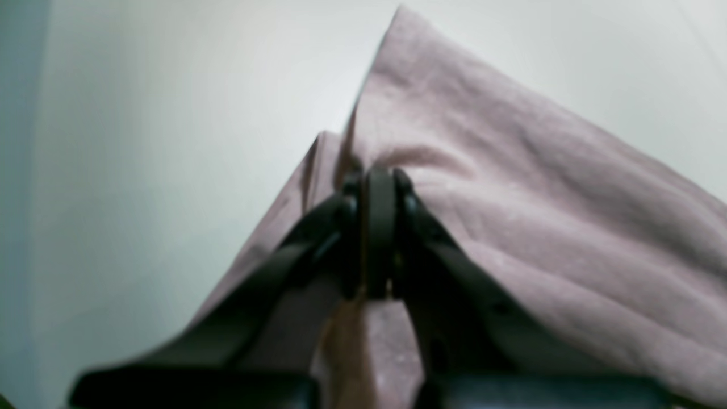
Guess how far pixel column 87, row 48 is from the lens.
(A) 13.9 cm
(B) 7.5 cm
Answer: (A)
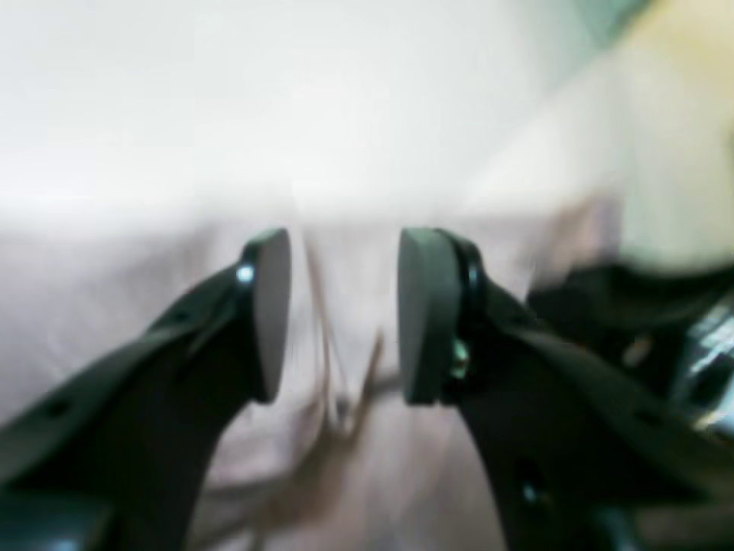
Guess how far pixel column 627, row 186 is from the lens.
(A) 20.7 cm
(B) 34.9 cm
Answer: (B)
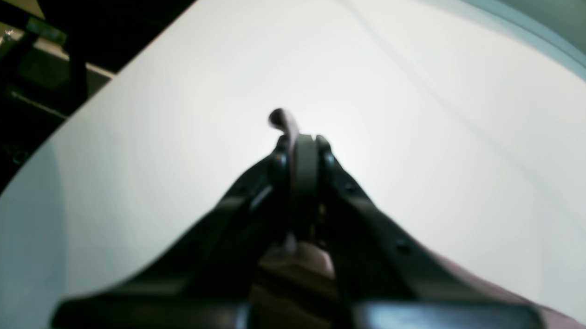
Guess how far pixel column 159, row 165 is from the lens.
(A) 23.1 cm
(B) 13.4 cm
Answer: (A)
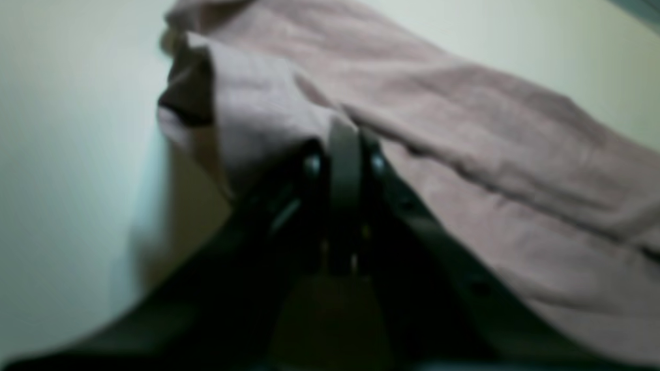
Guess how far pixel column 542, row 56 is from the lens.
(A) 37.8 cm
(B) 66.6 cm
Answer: (A)
